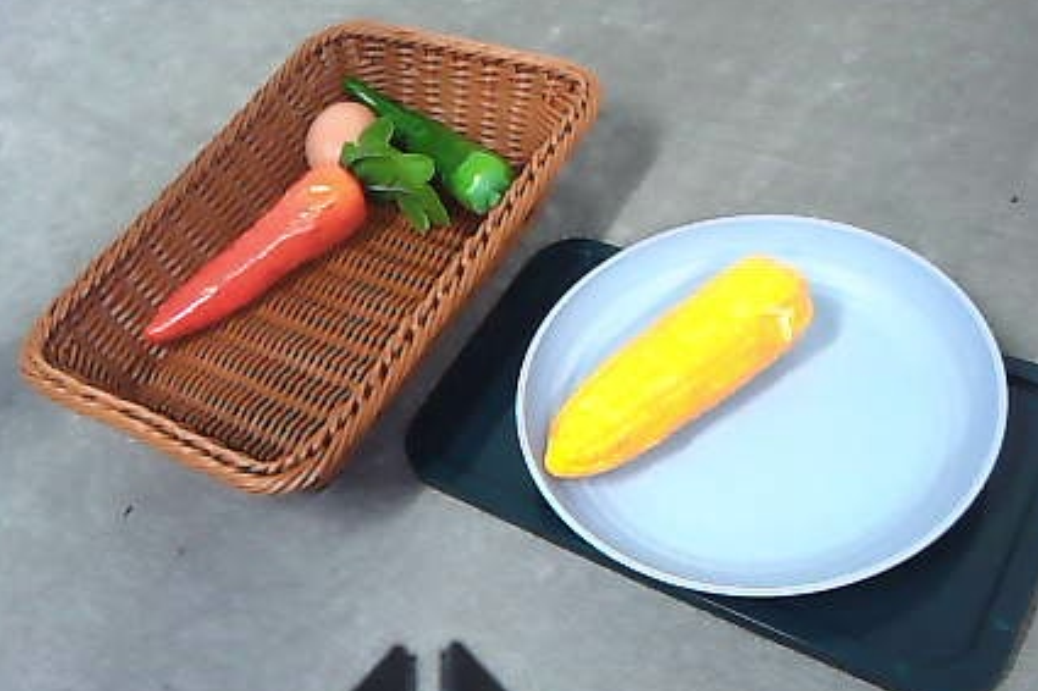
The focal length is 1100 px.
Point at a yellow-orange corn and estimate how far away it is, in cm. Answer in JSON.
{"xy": [680, 367], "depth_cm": 46.1}
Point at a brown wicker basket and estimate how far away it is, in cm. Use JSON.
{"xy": [208, 391], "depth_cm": 56.5}
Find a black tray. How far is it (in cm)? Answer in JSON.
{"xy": [987, 636], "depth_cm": 40.4}
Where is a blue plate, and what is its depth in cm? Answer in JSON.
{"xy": [868, 467], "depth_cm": 45.4}
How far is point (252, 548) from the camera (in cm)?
51.3
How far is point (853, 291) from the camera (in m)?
0.499
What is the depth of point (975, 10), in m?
0.611
